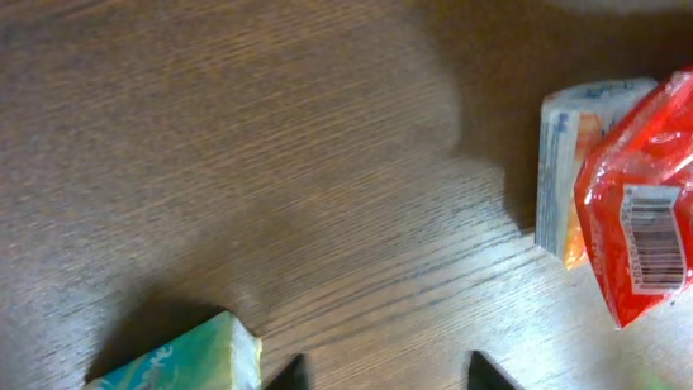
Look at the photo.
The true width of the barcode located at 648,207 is 2.1cm.
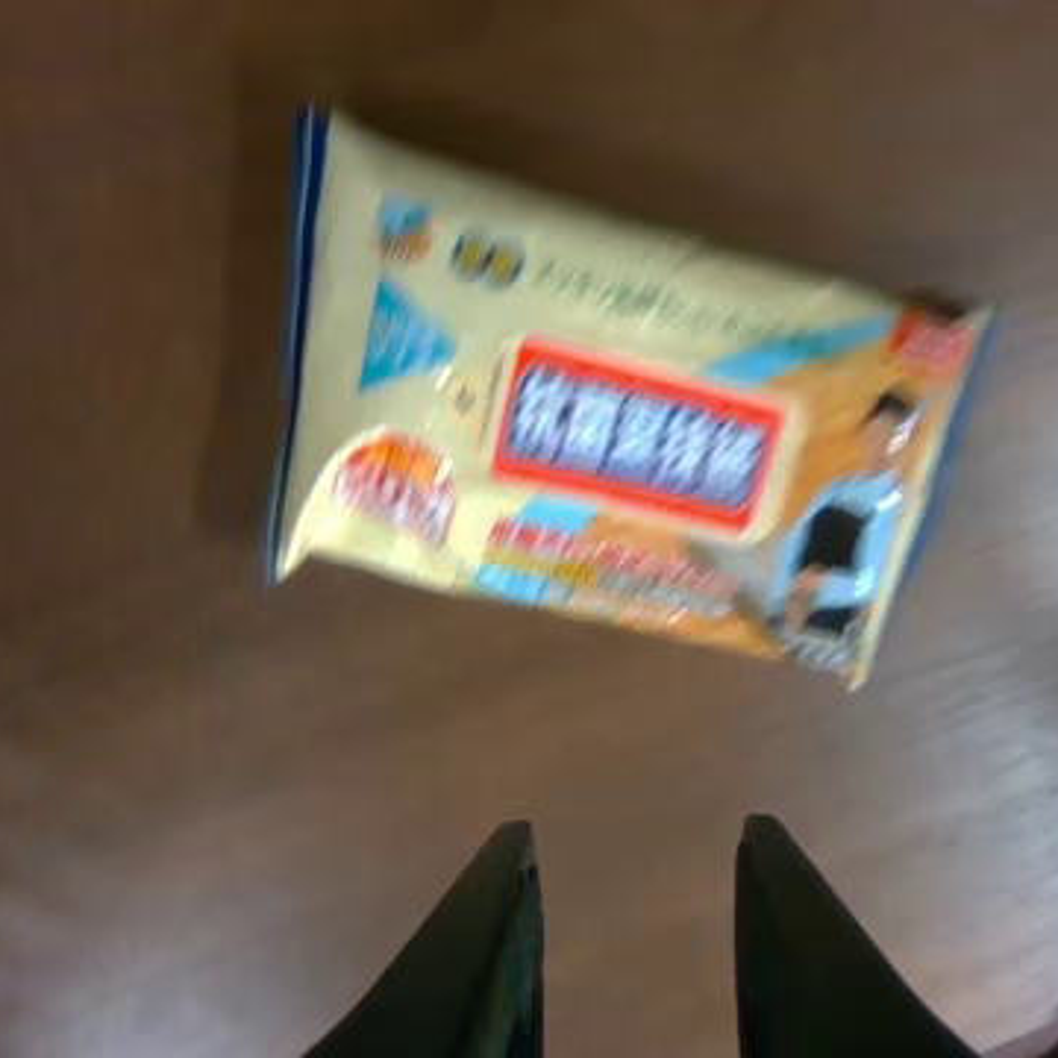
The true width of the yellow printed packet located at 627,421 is 12.8cm.
